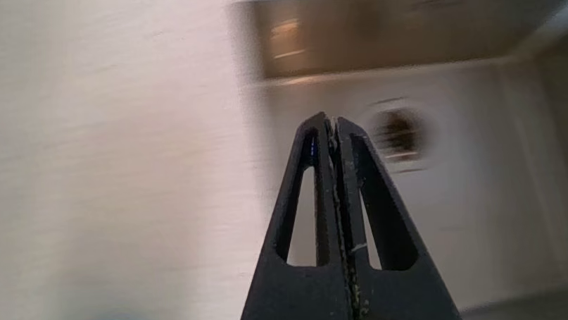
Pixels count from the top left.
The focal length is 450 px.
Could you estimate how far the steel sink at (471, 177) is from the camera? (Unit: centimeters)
48
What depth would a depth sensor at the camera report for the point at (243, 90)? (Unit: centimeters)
46
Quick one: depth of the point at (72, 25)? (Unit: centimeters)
45
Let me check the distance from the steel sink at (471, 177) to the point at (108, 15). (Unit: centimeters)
41
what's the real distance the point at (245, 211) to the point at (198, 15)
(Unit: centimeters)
21
